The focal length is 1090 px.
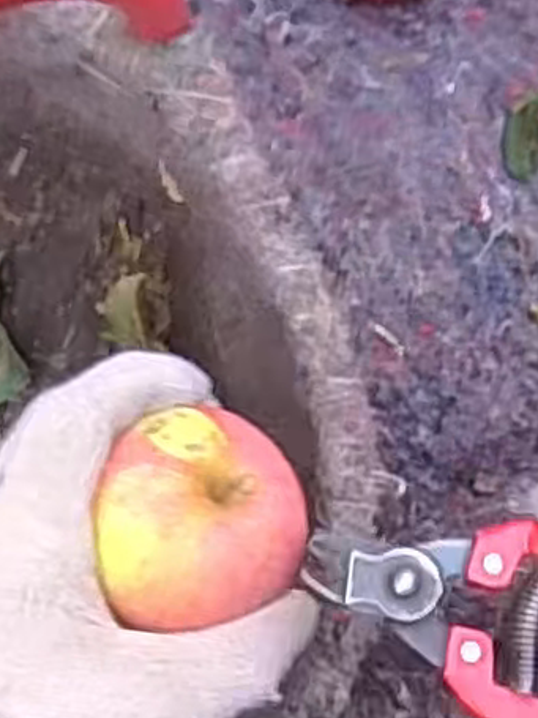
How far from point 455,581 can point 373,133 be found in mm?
296

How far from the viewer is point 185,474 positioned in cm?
29.9

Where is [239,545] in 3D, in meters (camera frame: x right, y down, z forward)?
(-0.008, 0.050, 0.294)

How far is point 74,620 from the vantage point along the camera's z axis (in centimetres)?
28.6

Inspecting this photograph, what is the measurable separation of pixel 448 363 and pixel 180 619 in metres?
0.27

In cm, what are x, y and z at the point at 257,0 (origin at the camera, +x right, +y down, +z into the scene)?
(-0.5, -17.7, 54.3)

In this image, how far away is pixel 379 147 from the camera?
531 millimetres

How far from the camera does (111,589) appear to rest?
293mm

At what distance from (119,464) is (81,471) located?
0.01 meters

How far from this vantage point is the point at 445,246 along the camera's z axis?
531 millimetres

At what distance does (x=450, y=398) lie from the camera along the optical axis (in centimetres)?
52.2

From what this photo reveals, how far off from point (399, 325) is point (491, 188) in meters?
0.09

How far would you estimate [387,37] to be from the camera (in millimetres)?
550

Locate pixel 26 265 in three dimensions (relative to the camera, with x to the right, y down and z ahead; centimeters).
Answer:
(-11.4, -4.4, 53.4)

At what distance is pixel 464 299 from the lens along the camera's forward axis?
0.53 m

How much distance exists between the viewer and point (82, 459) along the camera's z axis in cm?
29.3
